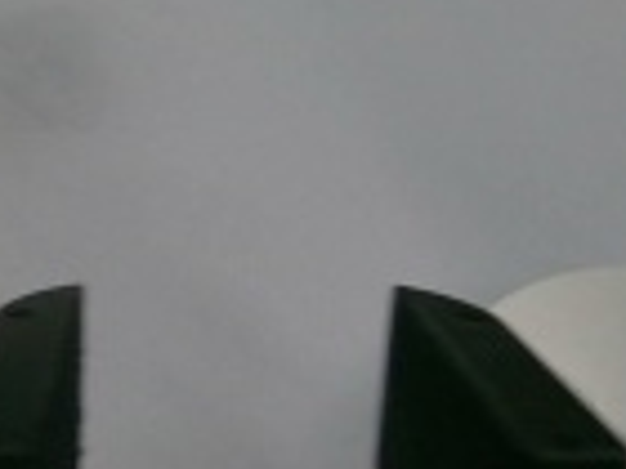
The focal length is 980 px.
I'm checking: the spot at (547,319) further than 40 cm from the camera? no
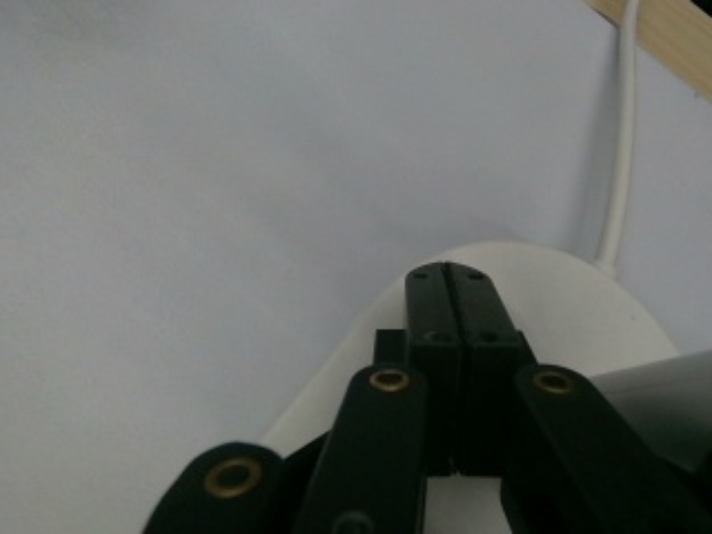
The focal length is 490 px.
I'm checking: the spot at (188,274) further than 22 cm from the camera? no
